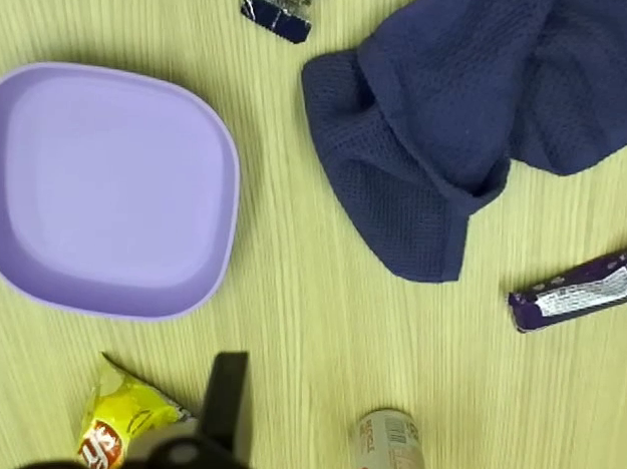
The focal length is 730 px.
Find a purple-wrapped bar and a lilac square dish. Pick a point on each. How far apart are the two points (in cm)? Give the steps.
Purple-wrapped bar: at (604, 278), depth ~ 55.6 cm
Lilac square dish: at (108, 306), depth ~ 56.9 cm
Offset in the image plane ~ 38.0 cm
Depth offset = 56.9 - 55.6 = 1.3 cm
Straight-line distance = sqrt(offset in the image plane**2 + depth offset**2) = sqrt(38.0**2 + 1.3**2) = 38.0 cm
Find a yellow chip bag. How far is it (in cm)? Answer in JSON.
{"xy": [117, 421], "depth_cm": 58.5}
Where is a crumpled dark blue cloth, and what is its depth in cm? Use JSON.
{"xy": [465, 90], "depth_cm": 45.9}
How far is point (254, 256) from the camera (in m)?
0.566
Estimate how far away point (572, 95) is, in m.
0.505
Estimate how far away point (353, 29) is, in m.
0.490
